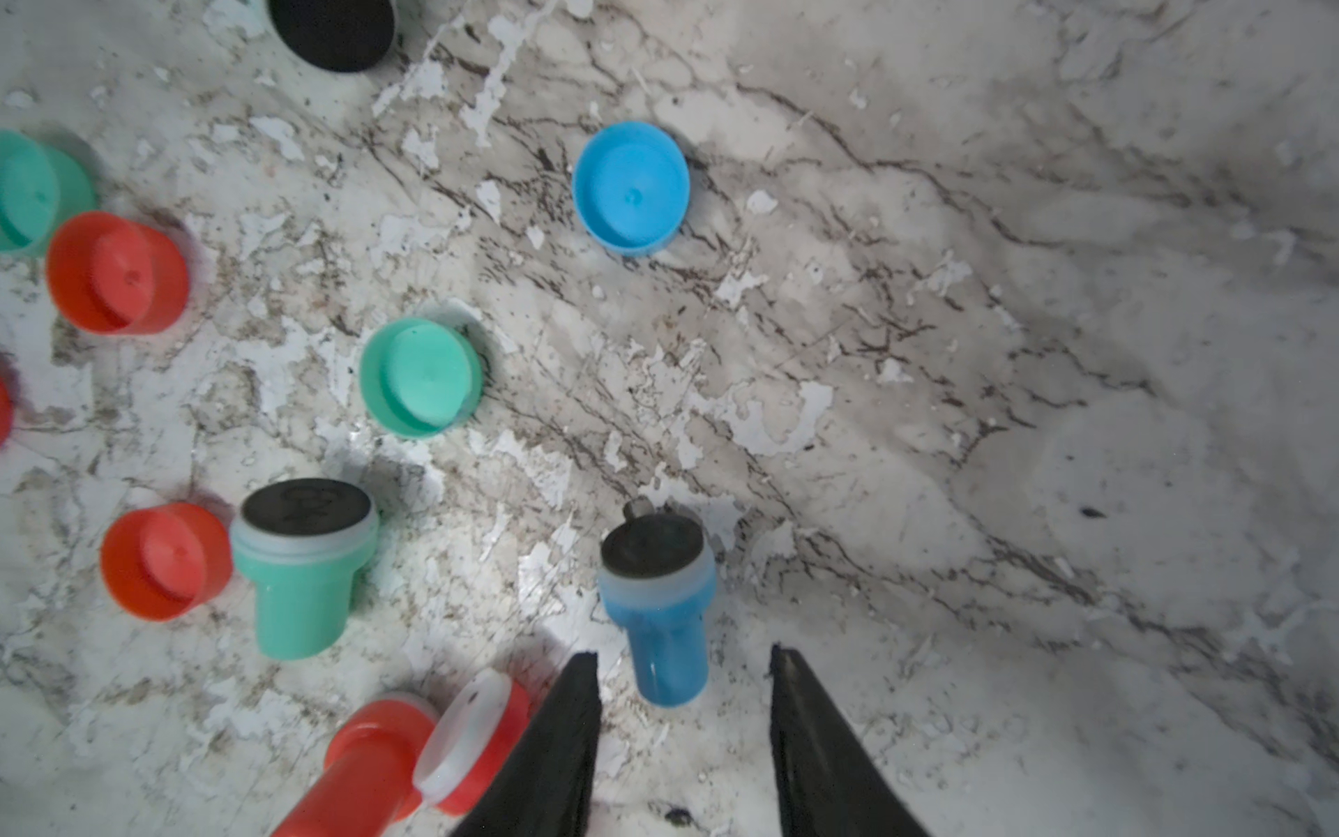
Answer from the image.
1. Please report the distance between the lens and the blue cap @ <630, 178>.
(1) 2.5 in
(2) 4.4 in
2
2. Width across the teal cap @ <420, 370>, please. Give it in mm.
29 mm
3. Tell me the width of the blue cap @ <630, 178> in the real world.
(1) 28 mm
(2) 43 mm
1
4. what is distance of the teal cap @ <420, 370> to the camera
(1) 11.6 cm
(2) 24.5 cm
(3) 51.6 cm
1
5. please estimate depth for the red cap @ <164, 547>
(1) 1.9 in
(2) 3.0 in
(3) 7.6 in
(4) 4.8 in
4
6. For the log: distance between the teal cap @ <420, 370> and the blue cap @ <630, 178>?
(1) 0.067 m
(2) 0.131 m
1
